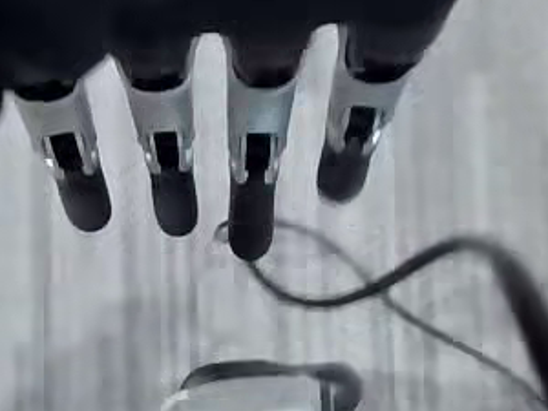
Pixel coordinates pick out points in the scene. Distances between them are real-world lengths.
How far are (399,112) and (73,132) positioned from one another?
19.22 inches

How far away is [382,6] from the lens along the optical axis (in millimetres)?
92

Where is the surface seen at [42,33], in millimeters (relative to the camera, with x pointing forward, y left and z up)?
(101, 41, 30)

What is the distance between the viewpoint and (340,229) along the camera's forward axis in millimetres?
590

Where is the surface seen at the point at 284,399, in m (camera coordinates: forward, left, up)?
(0.292, -0.006, -0.101)

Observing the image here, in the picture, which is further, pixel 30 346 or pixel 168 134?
pixel 30 346

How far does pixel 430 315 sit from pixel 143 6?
0.52m

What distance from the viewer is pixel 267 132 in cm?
17.8

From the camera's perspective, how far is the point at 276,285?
22.99 inches

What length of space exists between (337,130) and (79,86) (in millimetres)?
73

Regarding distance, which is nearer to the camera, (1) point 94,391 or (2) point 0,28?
(2) point 0,28

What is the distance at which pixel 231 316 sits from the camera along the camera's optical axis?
22.58 inches

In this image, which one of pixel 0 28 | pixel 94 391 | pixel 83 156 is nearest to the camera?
pixel 0 28

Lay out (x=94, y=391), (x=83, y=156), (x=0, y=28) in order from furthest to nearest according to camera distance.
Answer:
(x=94, y=391) > (x=83, y=156) > (x=0, y=28)

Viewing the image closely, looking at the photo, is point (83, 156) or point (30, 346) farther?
point (30, 346)

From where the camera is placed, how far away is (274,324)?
574 mm

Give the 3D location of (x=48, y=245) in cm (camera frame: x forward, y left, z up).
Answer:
(56.8, 23.4, -4.0)

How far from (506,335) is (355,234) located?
0.539ft

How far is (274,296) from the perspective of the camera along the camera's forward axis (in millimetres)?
581

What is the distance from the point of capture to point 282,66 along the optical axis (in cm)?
15.5

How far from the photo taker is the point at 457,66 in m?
0.61

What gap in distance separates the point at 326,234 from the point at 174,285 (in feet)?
0.53

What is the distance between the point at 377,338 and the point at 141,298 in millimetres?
236
